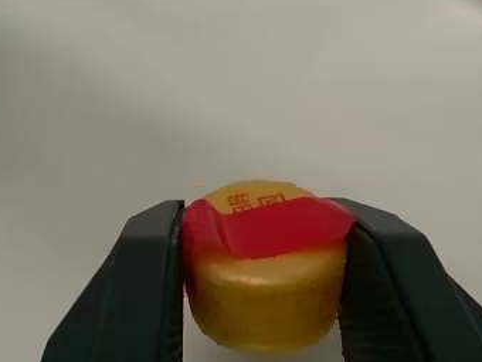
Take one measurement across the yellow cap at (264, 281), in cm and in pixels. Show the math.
Physical size ≈ 2.8 cm
Edges: (260, 351), (271, 181)
Size in the image = √((271 − 260)² + (351 − 181)²) = 170 px
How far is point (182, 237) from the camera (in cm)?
8.7
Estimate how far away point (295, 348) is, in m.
0.083
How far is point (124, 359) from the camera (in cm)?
6.2
